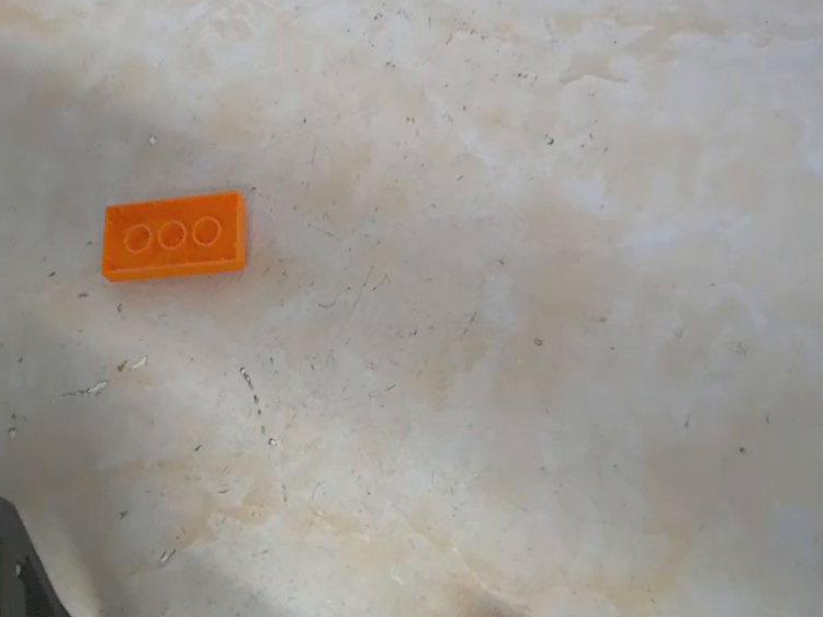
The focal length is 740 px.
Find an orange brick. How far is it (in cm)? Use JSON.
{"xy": [183, 235], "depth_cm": 32.2}
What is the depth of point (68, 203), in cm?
35.1
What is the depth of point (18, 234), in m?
0.352
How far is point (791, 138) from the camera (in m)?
0.295
